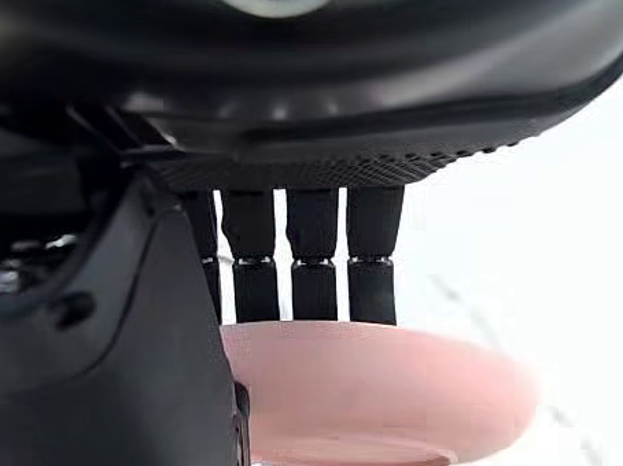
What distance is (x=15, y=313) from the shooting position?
0.04m

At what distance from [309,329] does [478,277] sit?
0.41 meters

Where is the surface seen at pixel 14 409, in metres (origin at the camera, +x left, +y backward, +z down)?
(0.035, -0.048, 0.021)

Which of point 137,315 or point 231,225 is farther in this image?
point 231,225

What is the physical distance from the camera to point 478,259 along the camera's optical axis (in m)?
0.48

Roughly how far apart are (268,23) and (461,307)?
47.9 cm

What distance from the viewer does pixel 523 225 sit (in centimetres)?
46.6

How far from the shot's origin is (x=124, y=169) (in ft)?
0.18

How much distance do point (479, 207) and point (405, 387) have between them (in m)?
0.41

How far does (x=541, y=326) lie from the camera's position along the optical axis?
440 mm

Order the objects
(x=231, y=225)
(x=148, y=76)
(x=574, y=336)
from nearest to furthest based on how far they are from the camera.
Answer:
(x=148, y=76) < (x=231, y=225) < (x=574, y=336)

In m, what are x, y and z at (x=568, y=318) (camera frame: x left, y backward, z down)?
(-0.257, -0.430, 0.086)

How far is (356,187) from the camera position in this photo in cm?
10.0

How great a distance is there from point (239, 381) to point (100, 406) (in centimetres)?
6.1

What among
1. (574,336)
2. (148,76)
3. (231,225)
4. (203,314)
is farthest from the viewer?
(574,336)

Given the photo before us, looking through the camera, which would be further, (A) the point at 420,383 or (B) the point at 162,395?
(A) the point at 420,383

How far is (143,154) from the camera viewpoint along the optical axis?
6.1cm

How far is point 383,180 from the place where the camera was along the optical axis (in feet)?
0.30

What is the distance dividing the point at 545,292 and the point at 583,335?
5.0 cm

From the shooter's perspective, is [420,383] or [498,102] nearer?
[498,102]

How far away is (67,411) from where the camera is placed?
1.99 inches

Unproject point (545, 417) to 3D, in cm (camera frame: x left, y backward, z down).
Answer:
(-22.9, -42.3, 18.1)
